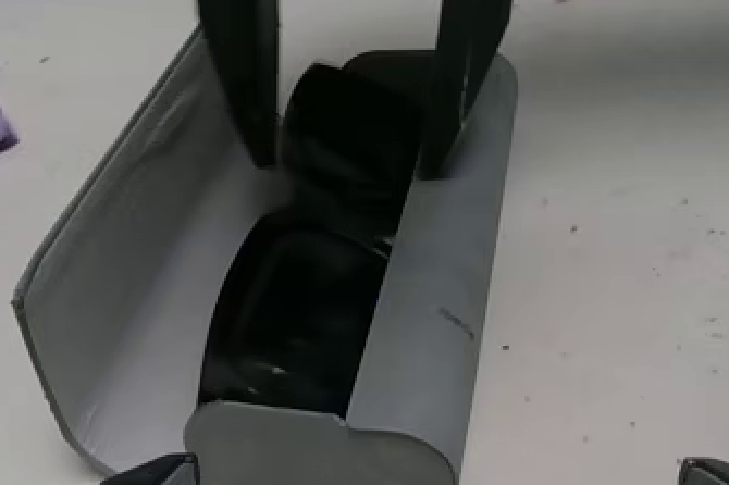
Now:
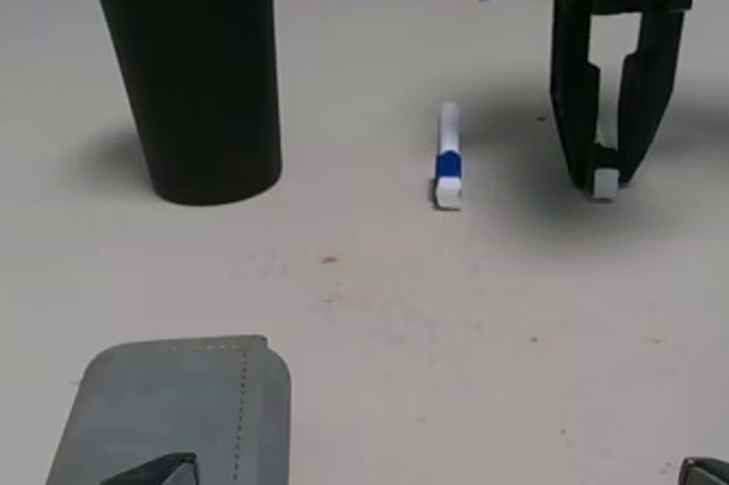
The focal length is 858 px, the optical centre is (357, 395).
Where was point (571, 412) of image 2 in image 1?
out of view
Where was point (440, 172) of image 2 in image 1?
out of view
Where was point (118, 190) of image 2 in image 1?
out of view
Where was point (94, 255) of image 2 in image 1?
out of view
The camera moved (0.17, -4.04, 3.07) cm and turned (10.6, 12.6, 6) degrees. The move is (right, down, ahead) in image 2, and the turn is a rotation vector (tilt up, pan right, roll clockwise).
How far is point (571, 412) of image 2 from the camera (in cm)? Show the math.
Match in image 1: out of view, so can't triangulate
Depth ≈ 24.5 cm
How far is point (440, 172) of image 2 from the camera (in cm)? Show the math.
Match in image 1: out of view, so can't triangulate
Depth ≈ 35.5 cm
